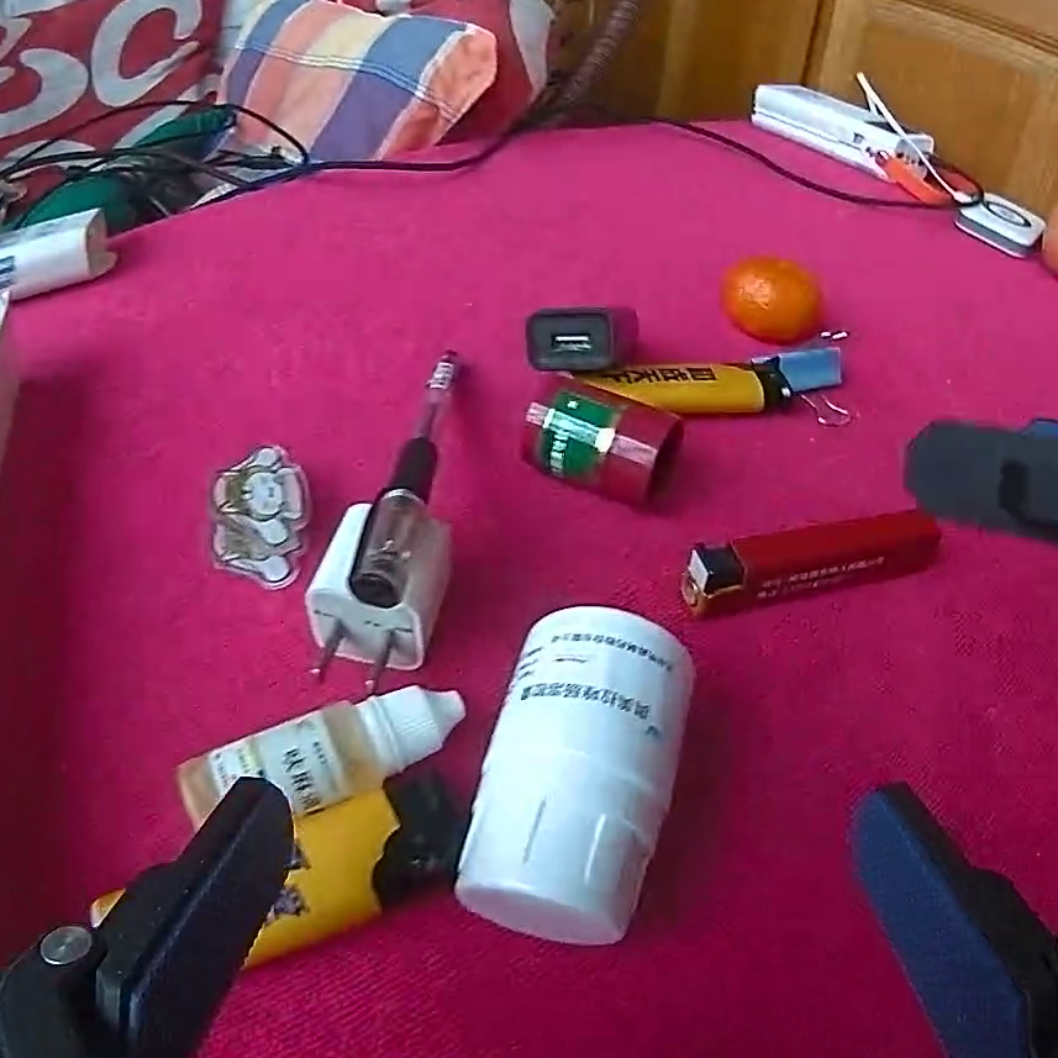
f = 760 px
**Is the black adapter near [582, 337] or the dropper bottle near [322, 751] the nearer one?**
the dropper bottle

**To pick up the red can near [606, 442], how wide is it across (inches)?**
1.1 in

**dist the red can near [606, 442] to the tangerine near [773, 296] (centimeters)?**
12.7 cm

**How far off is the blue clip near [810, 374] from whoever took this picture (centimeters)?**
26.4 cm

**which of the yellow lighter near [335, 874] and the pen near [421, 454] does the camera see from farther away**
the pen

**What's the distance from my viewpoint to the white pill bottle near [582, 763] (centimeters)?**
12.7 cm

